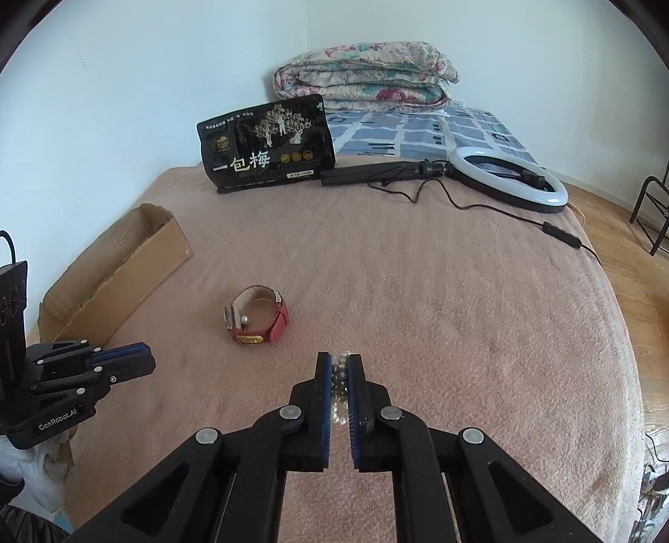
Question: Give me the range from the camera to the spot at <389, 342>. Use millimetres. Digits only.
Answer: 212

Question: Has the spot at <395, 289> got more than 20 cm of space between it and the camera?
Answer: yes

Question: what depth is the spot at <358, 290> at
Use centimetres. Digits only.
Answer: 25.6

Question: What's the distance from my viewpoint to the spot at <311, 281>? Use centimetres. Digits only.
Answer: 27.2

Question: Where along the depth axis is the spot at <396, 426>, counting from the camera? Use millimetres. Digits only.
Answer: 67

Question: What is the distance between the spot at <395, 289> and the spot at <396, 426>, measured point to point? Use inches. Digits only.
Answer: 7.5

